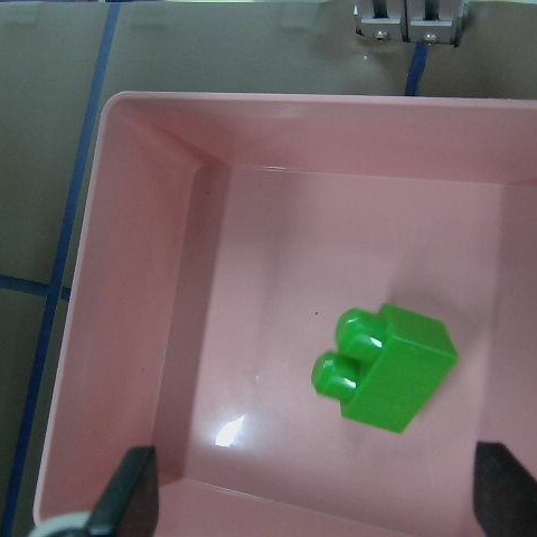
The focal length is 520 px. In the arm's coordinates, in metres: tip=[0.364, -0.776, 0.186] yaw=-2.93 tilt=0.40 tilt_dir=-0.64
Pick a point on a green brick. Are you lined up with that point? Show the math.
Green brick: pixel (397, 355)
Spot straight below the gripper: (365, 414)
Error right in the picture ≈ 0.020 m
Error up in the picture ≈ 0.032 m
Picture right, in the arm's axes = (cos(yaw), sin(yaw)) = (cos(-2.93), sin(-2.93)) = (-0.978, -0.210)
Picture up, in the arm's axes = (-sin(yaw), cos(yaw)) = (0.210, -0.978)
Move = error right · picture right + error up · picture up = 0.020 · (-0.978, -0.210) + 0.032 · (0.210, -0.978) = (-0.013, -0.035) m
New position = tip + move = (0.364, -0.776) + (-0.013, -0.035) = (0.351, -0.811) m
Distance to move = √((-0.013)² + (-0.035)²) = 0.037 m
Lined up (within 0.02 m)? 0.037 ≥ 0.02, so no
